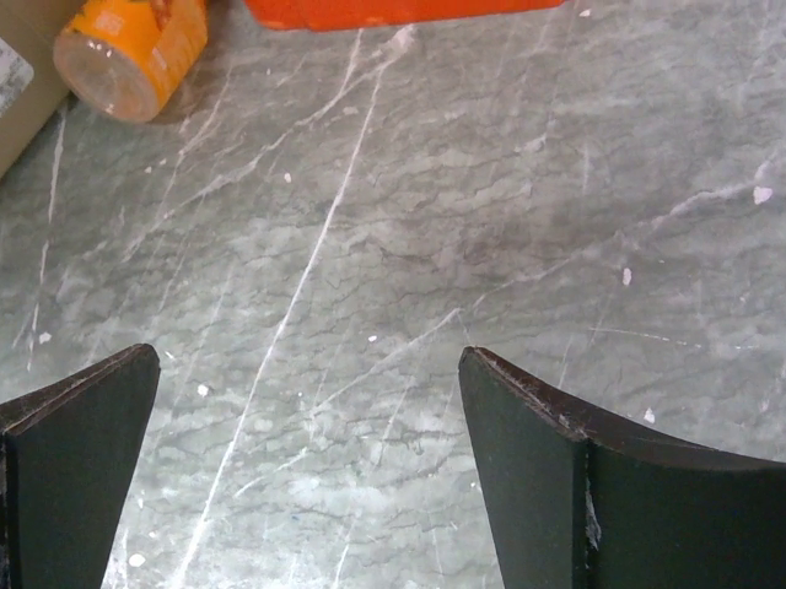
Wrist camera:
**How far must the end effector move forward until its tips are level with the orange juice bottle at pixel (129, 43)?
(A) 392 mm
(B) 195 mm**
B

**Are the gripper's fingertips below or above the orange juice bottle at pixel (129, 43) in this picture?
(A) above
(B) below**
B

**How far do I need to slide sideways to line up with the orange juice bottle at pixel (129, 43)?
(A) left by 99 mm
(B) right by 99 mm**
A

